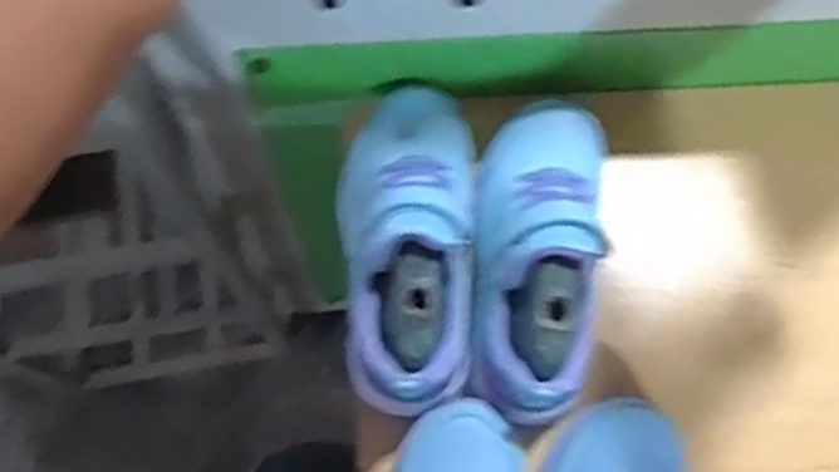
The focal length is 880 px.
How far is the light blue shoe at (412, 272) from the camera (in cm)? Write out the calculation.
Edges: (406, 86), (402, 417)
Actual span across the view ≈ 18.8 cm
Span in pixels = √((406 − 402)² + (417 − 86)²) = 331 px
Distance from the camera = focal length × actual span ÷ span in pixels = 880 × 18.8 ÷ 331 = 50.0 cm
